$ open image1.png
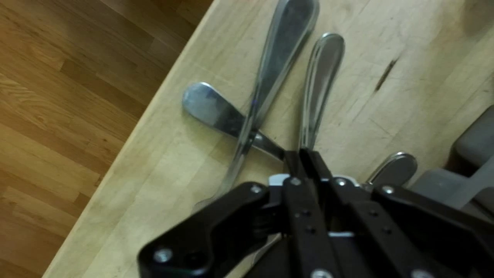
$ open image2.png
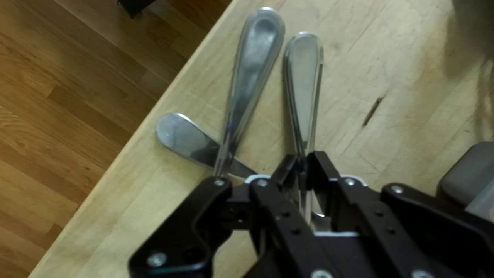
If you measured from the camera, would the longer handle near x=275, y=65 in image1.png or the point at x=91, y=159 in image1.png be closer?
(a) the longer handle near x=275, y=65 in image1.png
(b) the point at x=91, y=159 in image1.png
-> (a)
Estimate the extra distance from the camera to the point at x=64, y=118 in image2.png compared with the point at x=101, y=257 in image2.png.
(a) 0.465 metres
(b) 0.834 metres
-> (b)
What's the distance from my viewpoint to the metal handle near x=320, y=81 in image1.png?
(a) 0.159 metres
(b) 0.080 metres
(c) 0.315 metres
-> (a)
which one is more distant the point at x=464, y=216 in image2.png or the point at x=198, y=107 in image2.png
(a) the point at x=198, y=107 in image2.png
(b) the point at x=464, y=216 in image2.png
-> (a)
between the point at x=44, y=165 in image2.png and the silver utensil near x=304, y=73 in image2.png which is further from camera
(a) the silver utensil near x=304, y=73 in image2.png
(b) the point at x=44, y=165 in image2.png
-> (b)
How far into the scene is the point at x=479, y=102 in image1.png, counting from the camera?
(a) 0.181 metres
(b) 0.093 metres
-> (a)
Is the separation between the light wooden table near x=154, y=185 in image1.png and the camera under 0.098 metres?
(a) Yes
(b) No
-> (b)
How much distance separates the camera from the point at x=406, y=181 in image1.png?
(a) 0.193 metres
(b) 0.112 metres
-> (a)
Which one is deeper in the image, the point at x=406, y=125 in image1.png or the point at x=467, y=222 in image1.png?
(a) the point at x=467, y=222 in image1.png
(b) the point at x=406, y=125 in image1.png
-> (b)
